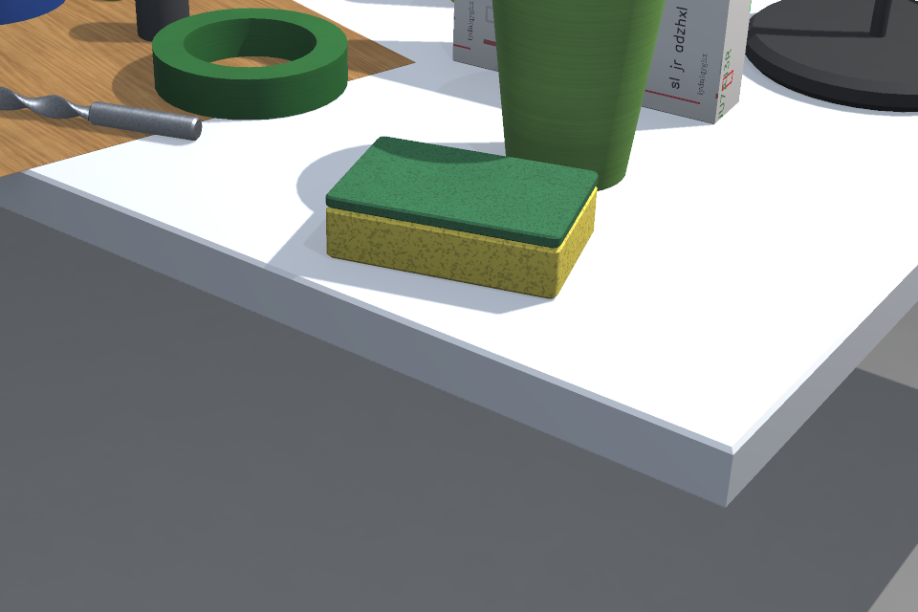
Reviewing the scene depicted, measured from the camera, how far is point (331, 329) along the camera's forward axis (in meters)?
0.738

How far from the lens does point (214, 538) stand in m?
1.767

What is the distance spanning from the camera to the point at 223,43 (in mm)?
955

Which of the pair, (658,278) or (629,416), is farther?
(658,278)

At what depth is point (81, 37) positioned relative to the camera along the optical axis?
0.984 metres

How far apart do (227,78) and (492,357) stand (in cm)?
27.6

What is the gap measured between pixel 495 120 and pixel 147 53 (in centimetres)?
22.4

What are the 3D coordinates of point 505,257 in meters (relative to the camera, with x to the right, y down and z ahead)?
(0.021, -0.022, 0.722)

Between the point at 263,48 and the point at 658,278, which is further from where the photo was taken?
the point at 263,48

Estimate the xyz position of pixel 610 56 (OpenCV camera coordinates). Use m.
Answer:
(0.073, -0.120, 0.774)

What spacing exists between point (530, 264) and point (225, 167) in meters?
0.199

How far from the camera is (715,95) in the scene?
890 millimetres

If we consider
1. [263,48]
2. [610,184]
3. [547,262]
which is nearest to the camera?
[547,262]

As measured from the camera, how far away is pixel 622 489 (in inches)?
73.49

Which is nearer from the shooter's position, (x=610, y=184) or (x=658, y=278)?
(x=658, y=278)

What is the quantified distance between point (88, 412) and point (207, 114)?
115.1 centimetres

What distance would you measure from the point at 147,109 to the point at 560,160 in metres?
0.227

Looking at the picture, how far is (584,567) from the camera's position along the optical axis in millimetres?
1743

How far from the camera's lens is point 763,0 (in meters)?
1.078

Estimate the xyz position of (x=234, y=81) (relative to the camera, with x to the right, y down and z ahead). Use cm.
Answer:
(-12.2, -12.2, 87.4)

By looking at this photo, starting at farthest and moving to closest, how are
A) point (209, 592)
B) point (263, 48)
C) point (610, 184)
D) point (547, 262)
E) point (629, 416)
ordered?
point (209, 592), point (263, 48), point (610, 184), point (547, 262), point (629, 416)

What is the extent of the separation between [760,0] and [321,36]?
321 mm

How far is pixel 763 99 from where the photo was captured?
932 millimetres
